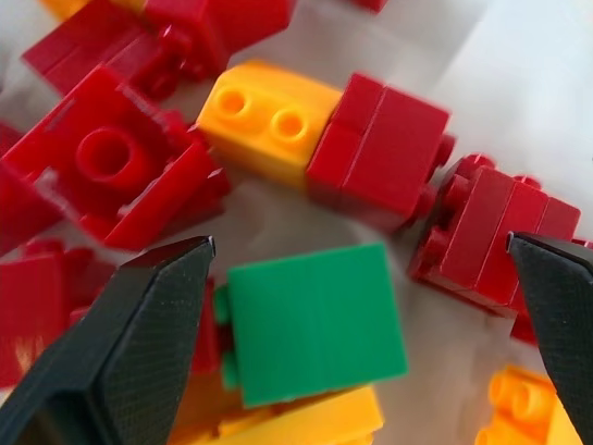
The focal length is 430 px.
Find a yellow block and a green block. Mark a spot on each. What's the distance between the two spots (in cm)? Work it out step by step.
Yellow block: pixel (264, 114), depth ≈ 10.3 cm
Green block: pixel (316, 317), depth ≈ 9.6 cm
Difference across the image ≈ 4.8 cm
Depth difference = 10.3 - 9.6 = 0.7 cm
Total distance = sqrt(difference across the image^2 + depth difference^2) = sqrt(4.8^2 + 0.7^2) = 4.9 cm
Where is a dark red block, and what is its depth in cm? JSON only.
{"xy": [213, 3], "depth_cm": 10.4}
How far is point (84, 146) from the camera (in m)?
0.092
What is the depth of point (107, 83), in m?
0.094
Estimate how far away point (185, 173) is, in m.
0.099
